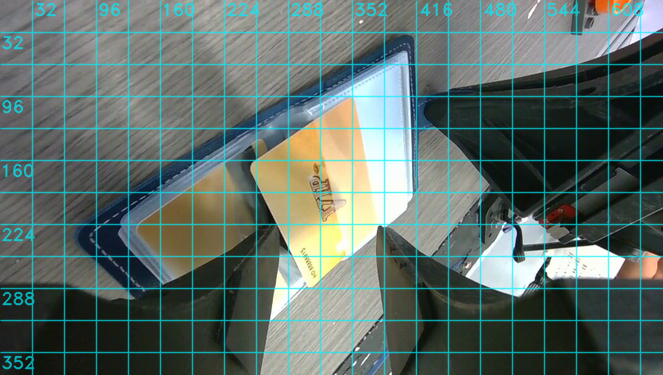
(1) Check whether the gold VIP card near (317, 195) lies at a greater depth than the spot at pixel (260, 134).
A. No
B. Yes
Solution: B.
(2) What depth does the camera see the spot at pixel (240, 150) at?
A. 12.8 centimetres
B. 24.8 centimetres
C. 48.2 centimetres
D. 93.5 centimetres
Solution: A.
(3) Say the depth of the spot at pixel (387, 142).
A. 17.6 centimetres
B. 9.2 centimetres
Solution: A.
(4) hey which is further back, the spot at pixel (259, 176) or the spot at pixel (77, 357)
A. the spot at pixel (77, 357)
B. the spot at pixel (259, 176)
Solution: B.
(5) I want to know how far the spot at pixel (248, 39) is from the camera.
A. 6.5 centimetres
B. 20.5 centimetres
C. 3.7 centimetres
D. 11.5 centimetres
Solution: D.
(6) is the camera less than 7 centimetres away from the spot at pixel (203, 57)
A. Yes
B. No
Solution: B.
